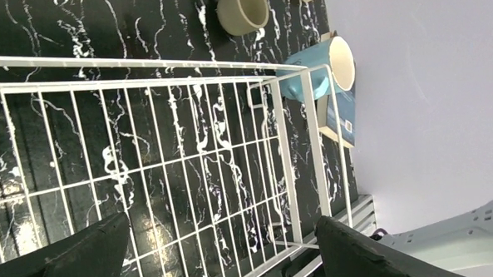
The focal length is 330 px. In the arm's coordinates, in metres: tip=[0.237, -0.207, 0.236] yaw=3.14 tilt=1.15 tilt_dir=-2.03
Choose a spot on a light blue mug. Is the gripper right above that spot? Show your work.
Light blue mug: pixel (332, 51)
Where the gripper would land: (60, 212)
Error right in the picture ≈ 0.333 m
Error up in the picture ≈ 0.243 m
Picture right, in the arm's axes = (cos(yaw), sin(yaw)) = (cos(3.14), sin(3.14)) = (-1.000, 0.002)
Picture up, in the arm's axes = (-sin(yaw), cos(yaw)) = (-0.002, -1.000)
Move = error right · picture right + error up · picture up = 0.333 · (-1.000, 0.002) + 0.243 · (-0.002, -1.000) = (-0.333, -0.242) m
Goal = tip + move = (0.237, -0.207) + (-0.333, -0.242) = (-0.096, -0.449) m
Length of the move = √((-0.333)² + (-0.242)²) = 0.412 m
Lined up (within 0.02 m)? 0.412 ≥ 0.02, so no
